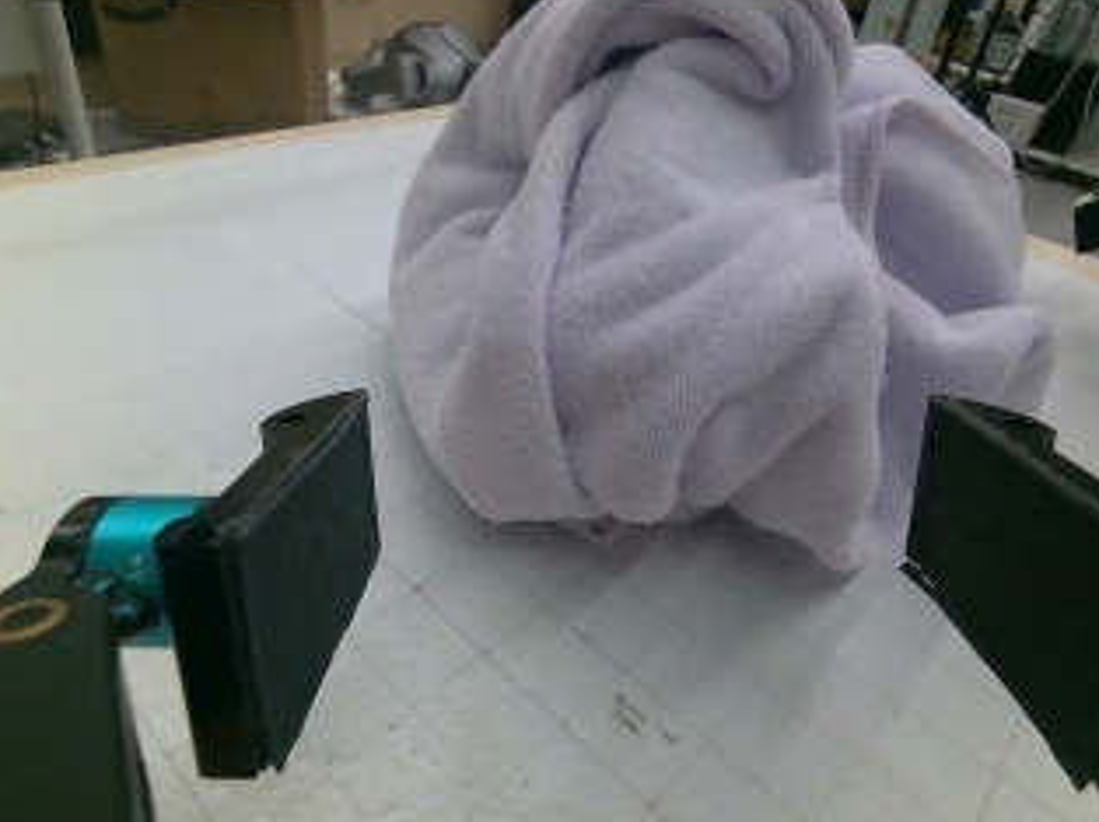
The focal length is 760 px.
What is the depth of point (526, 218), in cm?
16.8
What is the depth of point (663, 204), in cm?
16.3
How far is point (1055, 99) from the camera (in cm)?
288.0
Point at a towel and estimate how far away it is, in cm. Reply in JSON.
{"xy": [712, 236], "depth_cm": 15.9}
